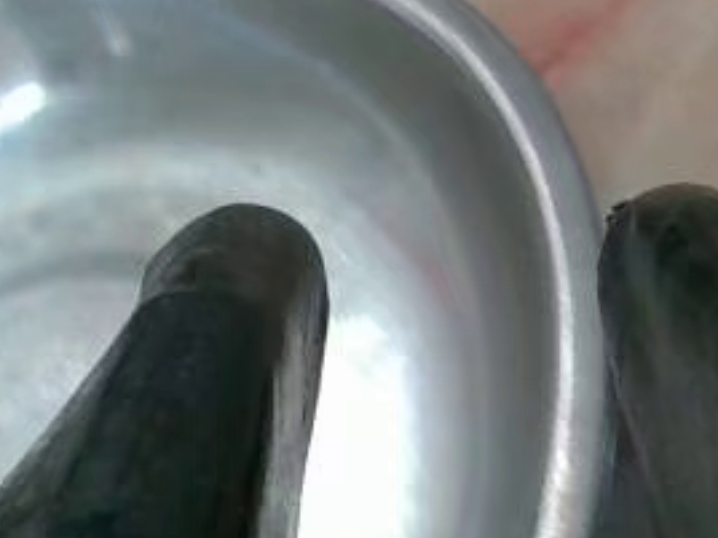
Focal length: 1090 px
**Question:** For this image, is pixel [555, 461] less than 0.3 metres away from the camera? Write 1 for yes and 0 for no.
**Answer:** 1

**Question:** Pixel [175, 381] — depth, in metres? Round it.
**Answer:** That's 0.07 metres.

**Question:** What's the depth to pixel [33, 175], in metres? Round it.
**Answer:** Pixel [33, 175] sits about 0.21 metres away.

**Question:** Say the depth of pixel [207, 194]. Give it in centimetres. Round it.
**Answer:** It's 19 centimetres away.

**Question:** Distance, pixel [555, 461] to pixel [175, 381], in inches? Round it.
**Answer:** roughly 2 inches

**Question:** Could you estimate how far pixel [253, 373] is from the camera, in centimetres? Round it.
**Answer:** About 7 centimetres.

